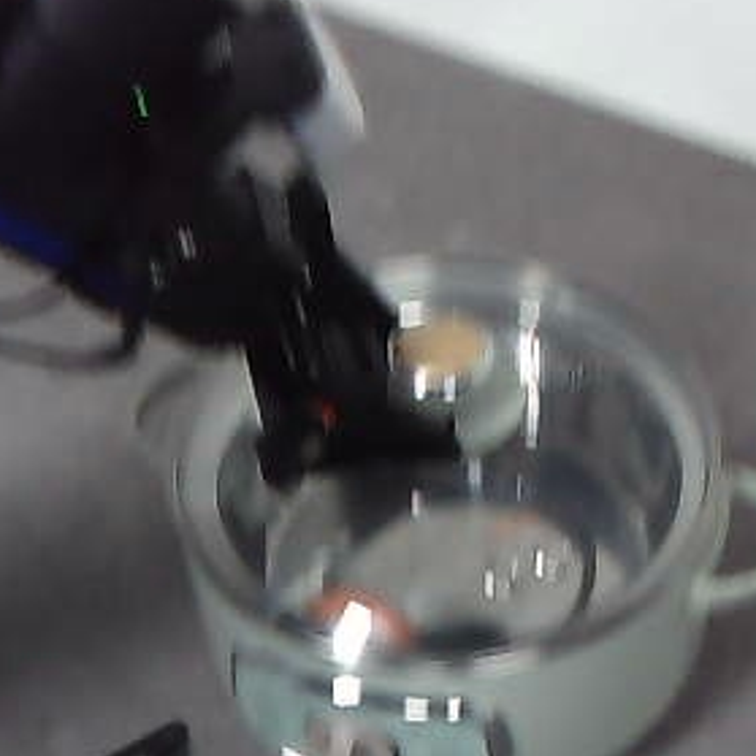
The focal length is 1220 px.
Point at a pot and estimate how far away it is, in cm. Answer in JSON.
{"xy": [372, 651], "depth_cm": 46.5}
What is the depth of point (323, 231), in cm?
46.2
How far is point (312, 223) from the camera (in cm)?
45.6
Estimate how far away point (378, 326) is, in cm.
49.4
